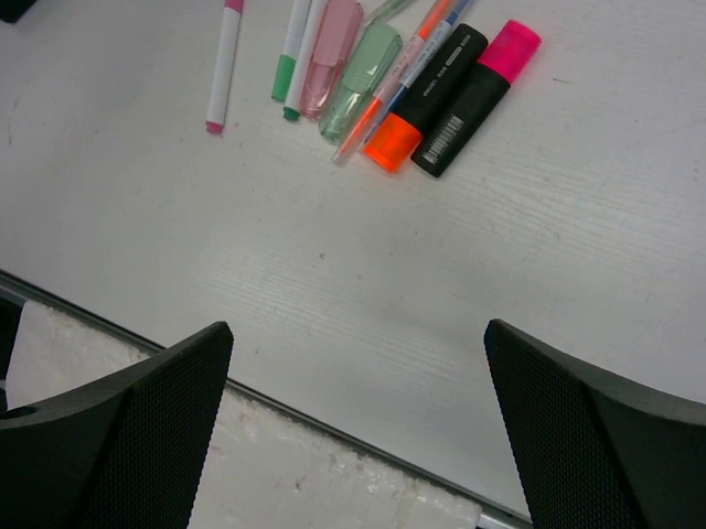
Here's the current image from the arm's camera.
**Quick one: tapping the orange pen located at x=423, y=32 to move it farther from the pink marker located at x=224, y=74. left or right side, as seen in the image?**
Left.

**If a detector's box for the pink marker located at x=224, y=74 landed squarely on the orange pen located at x=423, y=32, is the box displaced to the left or right of where it belongs?**
Right.

